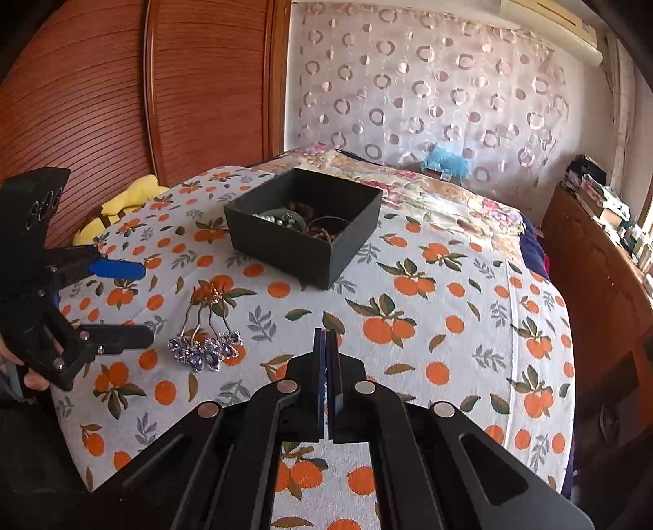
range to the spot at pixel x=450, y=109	1449 millimeters
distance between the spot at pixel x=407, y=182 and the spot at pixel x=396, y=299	1169 millimeters
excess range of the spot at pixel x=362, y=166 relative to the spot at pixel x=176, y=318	1135 millimeters
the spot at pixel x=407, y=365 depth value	182 millimeters
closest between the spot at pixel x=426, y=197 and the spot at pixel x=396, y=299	the spot at pixel x=396, y=299
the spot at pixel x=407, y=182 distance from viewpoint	1216 millimeters
